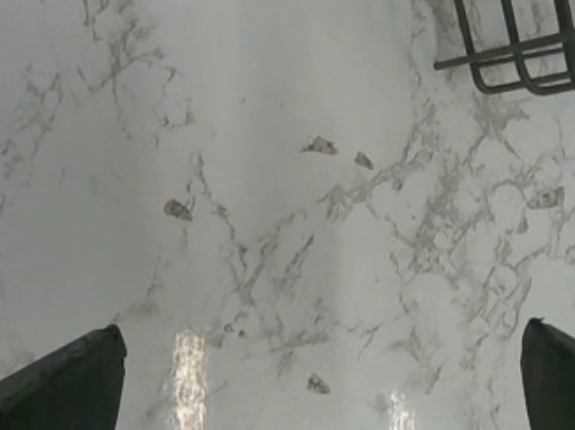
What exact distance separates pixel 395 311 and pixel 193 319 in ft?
0.29

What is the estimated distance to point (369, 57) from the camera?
0.28m

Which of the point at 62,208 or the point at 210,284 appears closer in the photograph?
the point at 62,208

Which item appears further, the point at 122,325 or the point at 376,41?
the point at 376,41

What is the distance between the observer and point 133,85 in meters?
0.24

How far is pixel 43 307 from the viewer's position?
8.63 inches

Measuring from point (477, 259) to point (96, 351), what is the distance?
21.0 centimetres

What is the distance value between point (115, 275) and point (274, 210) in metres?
0.06

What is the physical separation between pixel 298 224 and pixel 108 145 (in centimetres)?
7.5

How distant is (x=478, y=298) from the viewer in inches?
11.92

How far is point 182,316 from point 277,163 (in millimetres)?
67

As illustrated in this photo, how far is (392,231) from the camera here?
28.3 centimetres

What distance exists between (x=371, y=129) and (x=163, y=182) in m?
0.09

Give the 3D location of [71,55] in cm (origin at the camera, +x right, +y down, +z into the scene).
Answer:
(-6.9, -5.1, 22.8)

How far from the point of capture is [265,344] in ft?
0.83

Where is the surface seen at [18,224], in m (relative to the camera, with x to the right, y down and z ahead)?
(-0.083, 0.003, 0.218)

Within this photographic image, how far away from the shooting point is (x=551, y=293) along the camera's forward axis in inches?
12.77

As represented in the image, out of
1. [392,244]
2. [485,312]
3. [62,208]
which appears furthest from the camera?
[485,312]

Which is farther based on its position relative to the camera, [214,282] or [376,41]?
[376,41]

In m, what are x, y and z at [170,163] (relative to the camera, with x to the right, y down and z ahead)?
(-0.040, -0.017, 0.241)

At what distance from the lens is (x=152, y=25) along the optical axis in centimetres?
24.1

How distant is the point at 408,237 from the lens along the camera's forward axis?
0.939ft

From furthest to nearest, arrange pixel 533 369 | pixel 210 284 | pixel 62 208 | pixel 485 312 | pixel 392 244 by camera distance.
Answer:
pixel 485 312 → pixel 392 244 → pixel 210 284 → pixel 62 208 → pixel 533 369
